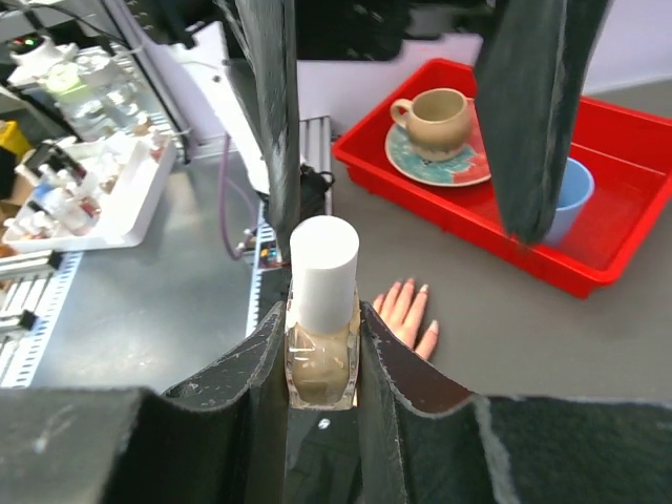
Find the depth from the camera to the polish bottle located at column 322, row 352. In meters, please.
around 0.112 m
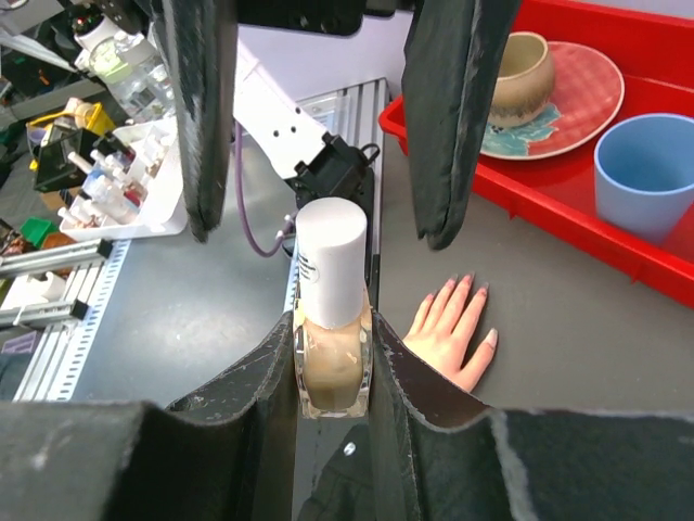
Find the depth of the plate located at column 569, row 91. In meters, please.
around 0.564 m
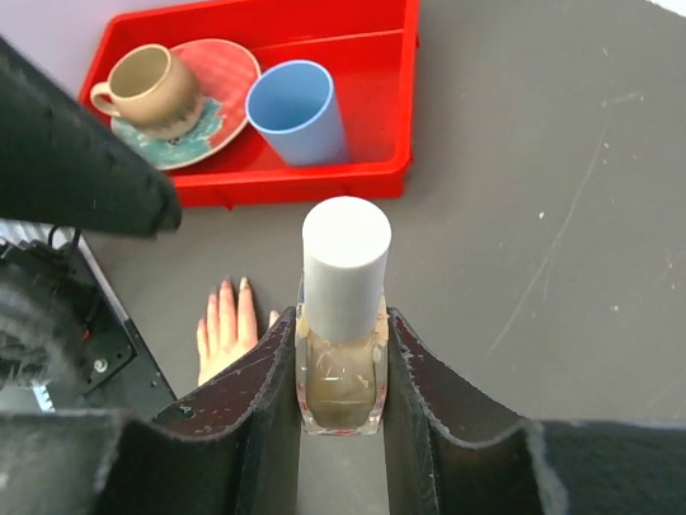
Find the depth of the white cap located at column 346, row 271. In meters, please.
around 0.089 m
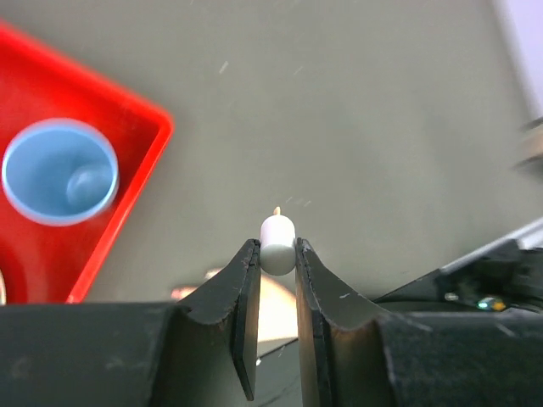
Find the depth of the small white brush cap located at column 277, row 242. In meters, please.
around 0.134 m
